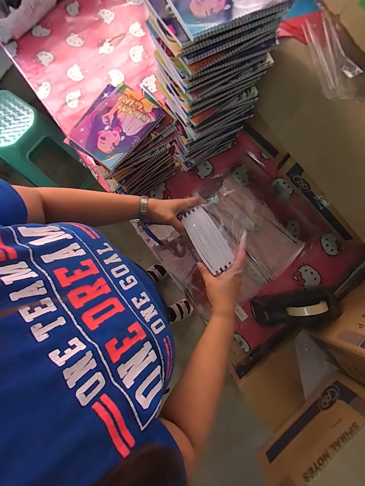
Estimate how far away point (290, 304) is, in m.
0.527
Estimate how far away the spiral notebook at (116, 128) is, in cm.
51.0
